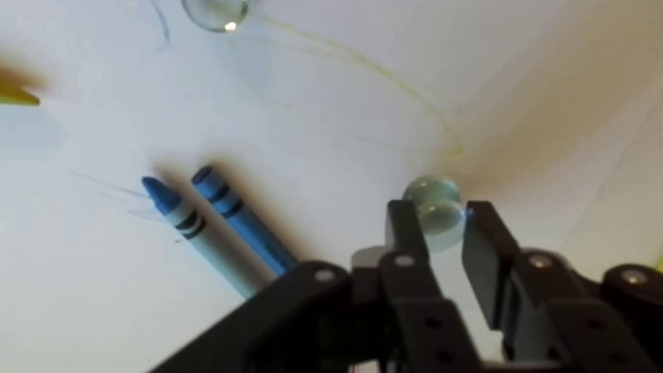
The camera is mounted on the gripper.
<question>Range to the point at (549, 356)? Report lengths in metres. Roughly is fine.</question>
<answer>~0.10 m</answer>
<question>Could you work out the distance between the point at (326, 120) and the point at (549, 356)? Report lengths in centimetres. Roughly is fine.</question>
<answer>~9 cm</answer>
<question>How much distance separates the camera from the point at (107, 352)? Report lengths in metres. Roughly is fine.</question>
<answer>~0.21 m</answer>
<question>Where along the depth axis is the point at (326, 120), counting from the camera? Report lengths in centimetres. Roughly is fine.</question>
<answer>~16 cm</answer>
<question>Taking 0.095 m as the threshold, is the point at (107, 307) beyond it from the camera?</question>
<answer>Yes</answer>
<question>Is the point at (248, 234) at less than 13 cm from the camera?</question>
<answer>No</answer>
